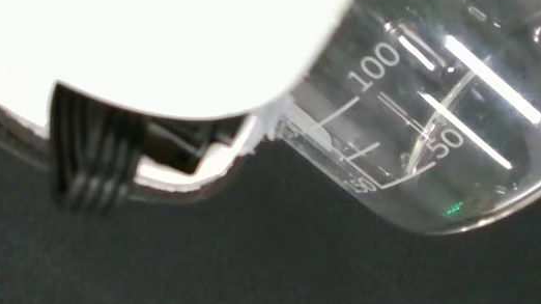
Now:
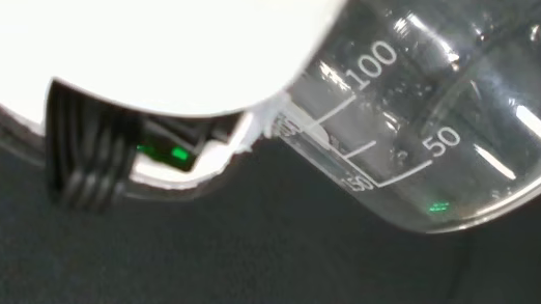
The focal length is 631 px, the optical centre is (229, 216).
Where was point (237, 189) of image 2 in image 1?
[297, 216]
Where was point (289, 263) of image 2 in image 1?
[358, 297]
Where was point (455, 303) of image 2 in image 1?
out of view
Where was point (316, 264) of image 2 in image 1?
[390, 299]
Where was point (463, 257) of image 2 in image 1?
out of view
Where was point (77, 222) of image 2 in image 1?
[126, 251]
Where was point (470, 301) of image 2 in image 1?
out of view
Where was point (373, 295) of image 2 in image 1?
out of view
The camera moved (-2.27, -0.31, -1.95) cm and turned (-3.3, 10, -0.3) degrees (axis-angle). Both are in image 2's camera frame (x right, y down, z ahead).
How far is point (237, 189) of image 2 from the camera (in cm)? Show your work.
In image 1: (297, 216)
Lens distortion: small
Corrected for the turn = (297, 216) rotated by (3.3, -10, 0.3) degrees = (187, 180)
Parallax in x = 187 − 237 = -50 px
Pixels from centre = 187 − 229 = -42 px
Depth = (focal length × move right − pixels from centre × move ahead) / parallax = (631 × (-2.27) − (-42) × (-1.95)) / (-50) = (-1432.37 − 81.9) / (-50) = -1514.27 / (-50) = 30.3 cm
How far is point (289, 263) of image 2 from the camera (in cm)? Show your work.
In image 1: (358, 297)
Lens distortion: small
Corrected for the turn = (358, 297) rotated by (3.3, -10, 0.3) degrees = (245, 259)
Parallax in x = 245 − 289 = -44 px
Pixels from centre = 245 − 229 = 16 px
Depth = (focal length × move right − pixels from centre × move ahead) / parallax = (631 × (-2.27) − 16 × (-1.95)) / (-44) = (-1432.37 − (-31.2)) / (-44) = -1401.17 / (-44) = 31.8 cm
